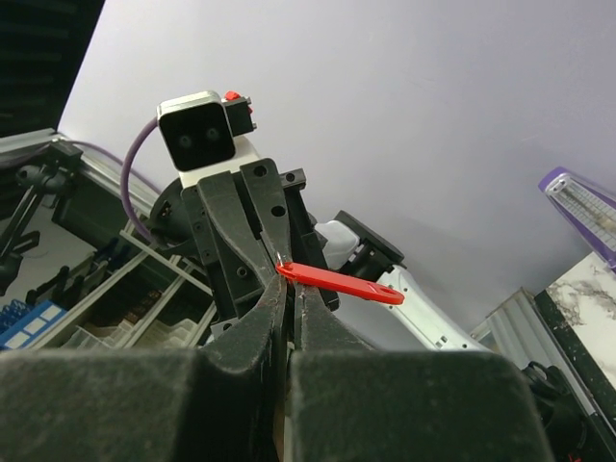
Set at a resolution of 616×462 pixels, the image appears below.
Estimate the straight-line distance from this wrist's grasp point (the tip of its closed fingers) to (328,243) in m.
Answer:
0.326

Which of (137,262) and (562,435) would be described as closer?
(562,435)

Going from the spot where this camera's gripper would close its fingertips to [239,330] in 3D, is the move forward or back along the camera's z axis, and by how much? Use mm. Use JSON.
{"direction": "back", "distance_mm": 59}

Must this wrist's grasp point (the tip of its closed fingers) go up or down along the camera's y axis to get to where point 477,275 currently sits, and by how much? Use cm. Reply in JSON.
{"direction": "down", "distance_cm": 6.3}

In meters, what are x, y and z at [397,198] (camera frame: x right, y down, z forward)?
(0.160, -0.063, 0.691)

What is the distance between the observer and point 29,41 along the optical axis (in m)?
2.086

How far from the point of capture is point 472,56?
570mm

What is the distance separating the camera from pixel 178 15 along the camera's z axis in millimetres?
613

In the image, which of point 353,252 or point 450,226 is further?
point 450,226

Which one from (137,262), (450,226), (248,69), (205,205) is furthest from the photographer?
(137,262)

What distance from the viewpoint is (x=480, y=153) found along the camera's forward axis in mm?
630

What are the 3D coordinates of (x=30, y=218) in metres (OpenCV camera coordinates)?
(-0.485, -0.024, 0.645)

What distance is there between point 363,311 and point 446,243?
22.1cm

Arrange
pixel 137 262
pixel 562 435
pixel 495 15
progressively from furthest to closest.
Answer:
pixel 137 262, pixel 495 15, pixel 562 435

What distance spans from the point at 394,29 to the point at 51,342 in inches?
84.42

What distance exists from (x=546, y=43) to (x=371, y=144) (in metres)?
0.292

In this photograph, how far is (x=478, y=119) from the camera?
1.995ft

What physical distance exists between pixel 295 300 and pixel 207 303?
2.761 metres

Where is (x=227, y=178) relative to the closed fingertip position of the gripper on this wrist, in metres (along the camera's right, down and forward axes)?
(-0.043, -0.052, 0.075)

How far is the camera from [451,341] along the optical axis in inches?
19.33

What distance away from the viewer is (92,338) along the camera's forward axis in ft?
6.779

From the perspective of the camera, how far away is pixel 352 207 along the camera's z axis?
0.714 meters

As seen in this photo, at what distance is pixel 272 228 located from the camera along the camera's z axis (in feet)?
0.653

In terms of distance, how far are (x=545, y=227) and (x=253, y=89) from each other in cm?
56.7

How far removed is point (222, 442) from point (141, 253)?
2826 millimetres

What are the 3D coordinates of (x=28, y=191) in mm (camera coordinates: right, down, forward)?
(-473, -70, 625)
